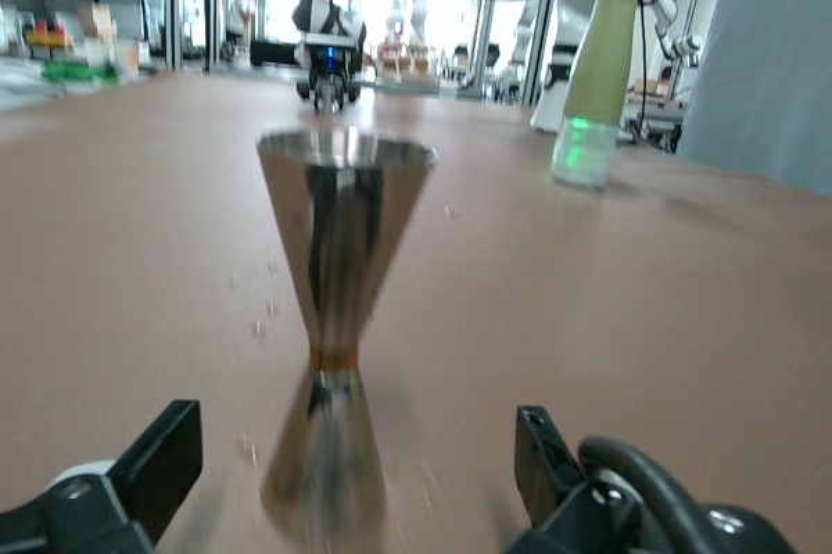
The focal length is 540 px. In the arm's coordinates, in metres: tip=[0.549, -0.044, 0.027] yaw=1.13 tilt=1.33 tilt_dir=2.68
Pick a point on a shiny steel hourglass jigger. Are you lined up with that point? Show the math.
Shiny steel hourglass jigger: at (341, 319)
Going straight down, the gripper lands at: (358, 430)
Error right in the image ≈ -0.007 m
Error up in the image ≈ -0.006 m (measured parallel to the ground, though from here the point appears above the landing spot)
Image right, in the arm's axes = (cos(yaw), sin(yaw)) = (cos(1.13), sin(1.13)) = (0.427, 0.904)
Image up, in the arm's axes = (-sin(yaw), cos(yaw)) = (-0.904, 0.427)
Move = error right × image right + error up × image up = -0.007 × (0.427, 0.904) + (-0.006) × (-0.904, 0.427) = (0.002, -0.009) m
New position = tip + move = (0.549, -0.044) + (0.002, -0.009) = (0.551, -0.053) m
Distance to move = √(0.002² + (-0.009)²) = 0.009 m
Lined up (within 0.02 m)? 0.009 < 0.02, so yes
